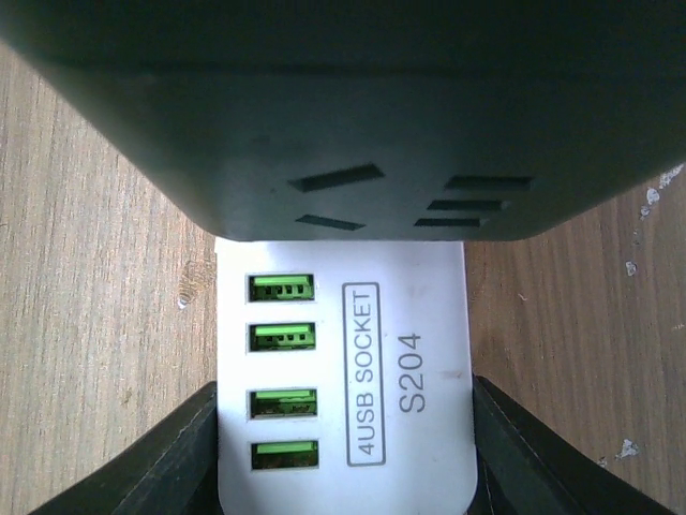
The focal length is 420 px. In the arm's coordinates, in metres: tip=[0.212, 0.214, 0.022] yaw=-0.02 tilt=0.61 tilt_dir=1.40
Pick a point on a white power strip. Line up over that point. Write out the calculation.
White power strip: pixel (344, 374)
Going straight down, the gripper lands at: (346, 403)
Gap right in the image ≈ -0.003 m
Gap up in the image ≈ 0.009 m
Image right, in the arm's axes = (cos(yaw), sin(yaw)) = (cos(-0.02), sin(-0.02)) = (1.000, -0.020)
Image up, in the arm's axes = (-sin(yaw), cos(yaw)) = (0.020, 1.000)
Move = gap right * image right + gap up * image up = -0.003 * (1.000, -0.020) + 0.009 * (0.020, 1.000) = (-0.003, 0.009) m
Goal = tip + move = (0.212, 0.214) + (-0.003, 0.009) = (0.209, 0.223) m
Distance to move = sqrt((-0.003)^2 + 0.009^2) = 0.009 m
Lined up already (within 0.02 m)? 0.009 < 0.02, so yes
